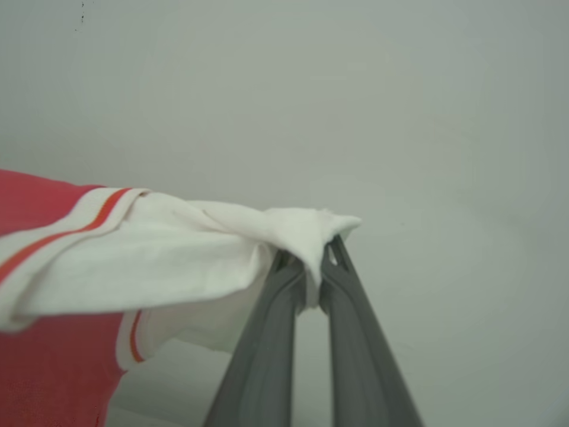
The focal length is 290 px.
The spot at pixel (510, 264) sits 469 mm from the camera.
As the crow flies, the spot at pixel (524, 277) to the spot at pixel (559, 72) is 338 mm.
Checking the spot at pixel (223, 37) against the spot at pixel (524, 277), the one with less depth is the spot at pixel (223, 37).
